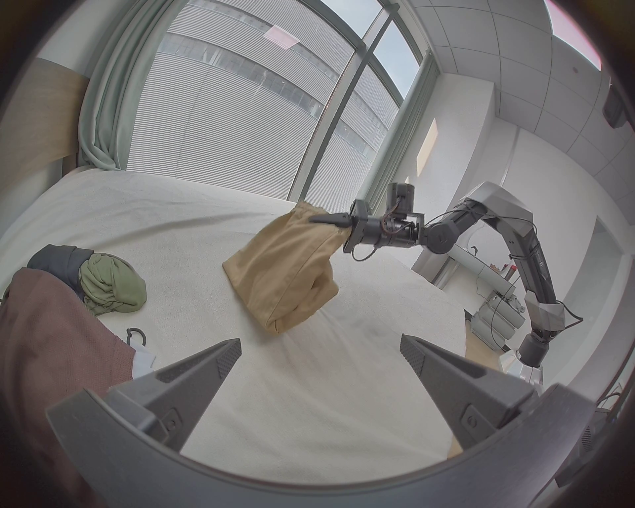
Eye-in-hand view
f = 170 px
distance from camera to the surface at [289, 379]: 21.8cm.
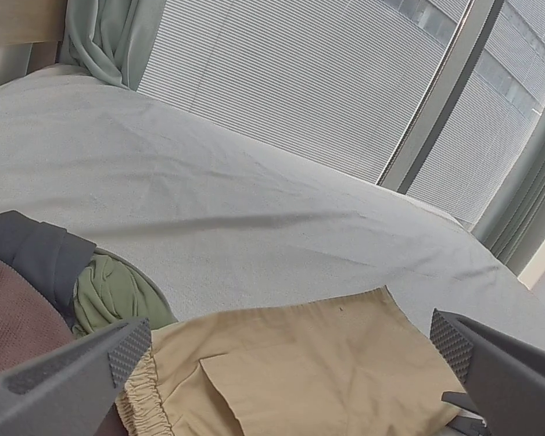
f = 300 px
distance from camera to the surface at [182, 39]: 101.2cm.
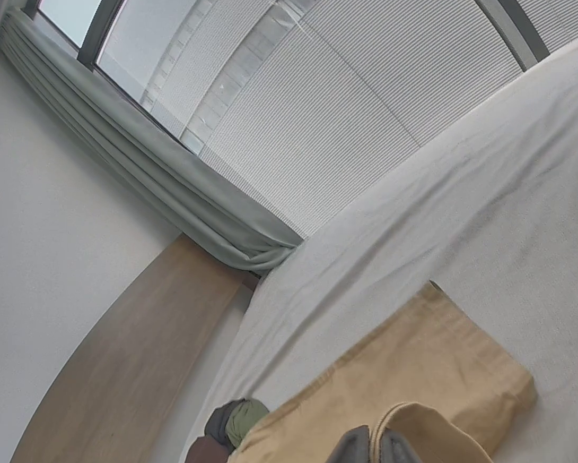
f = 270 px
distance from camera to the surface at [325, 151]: 122.6cm.
